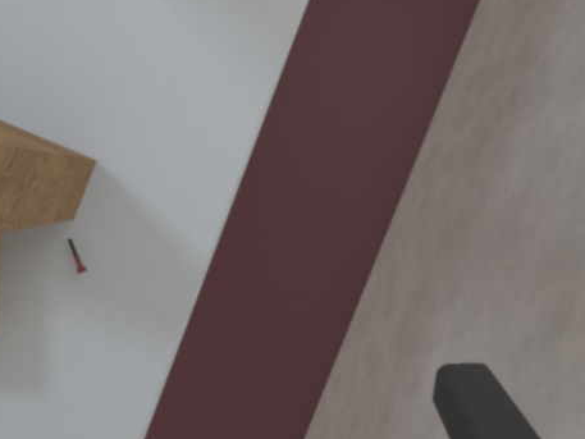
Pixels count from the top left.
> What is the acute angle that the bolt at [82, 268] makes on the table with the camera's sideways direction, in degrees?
about 70°
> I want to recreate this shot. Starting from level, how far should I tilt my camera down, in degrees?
about 86°
